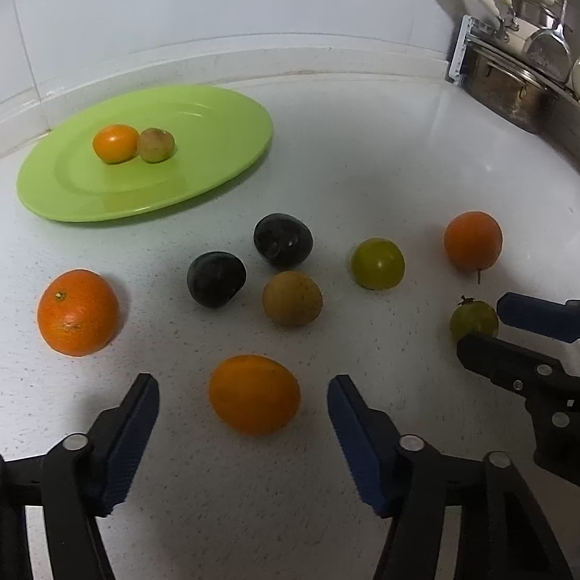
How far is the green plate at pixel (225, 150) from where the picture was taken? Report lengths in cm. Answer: approximately 22.3cm
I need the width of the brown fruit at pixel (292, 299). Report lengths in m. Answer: approximately 0.027m
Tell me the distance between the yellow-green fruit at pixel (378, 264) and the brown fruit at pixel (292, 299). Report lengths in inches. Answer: approximately 2.0in
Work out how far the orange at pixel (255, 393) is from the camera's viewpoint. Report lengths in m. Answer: approximately 0.110m
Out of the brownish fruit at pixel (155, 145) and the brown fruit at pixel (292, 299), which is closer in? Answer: the brown fruit
